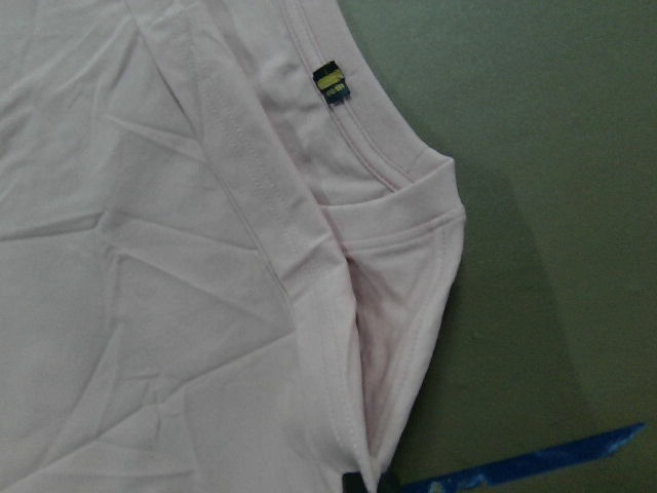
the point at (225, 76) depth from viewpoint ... 8.2 in
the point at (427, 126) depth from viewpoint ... 7.9 in
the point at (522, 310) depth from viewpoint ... 7.7 in
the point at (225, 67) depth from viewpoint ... 8.2 in
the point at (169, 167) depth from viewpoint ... 8.6 in
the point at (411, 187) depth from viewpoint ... 7.8 in
